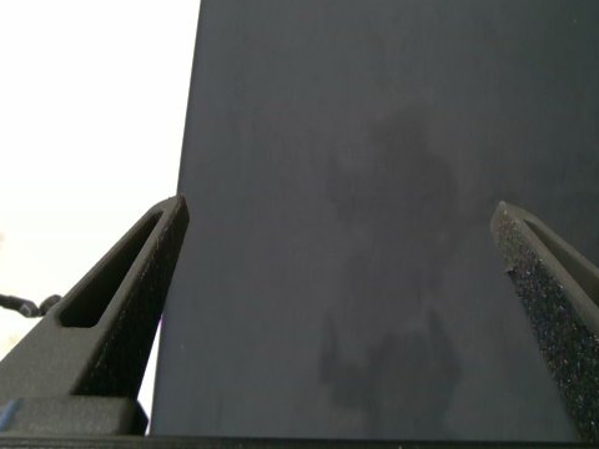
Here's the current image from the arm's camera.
1. Which is farther away in this picture, the spot at <227, 393> or the spot at <189, 135>?
The spot at <189, 135> is deeper.
2. Ranking the spot at <496, 218> and the spot at <384, 24> by distance from the camera, which comes out farther?
the spot at <384, 24>
3. How far away does the spot at <550, 150> sit from the point where this was shot in mm? No need to be exact.
About 398 mm from the camera.
4. Tell me how far into the scene the spot at <291, 92> sits, measured from the camera. Report lengths in mm. No need to be exact.
Depth: 487 mm.
5. How far is the spot at <175, 159> from the spot at <227, 393> in mm? No need to be exact.
Around 284 mm, point to point.
6. What's the distance from my viewpoint to the spot at <175, 159> in mm? No need to be exact.
It's roughly 508 mm from the lens.
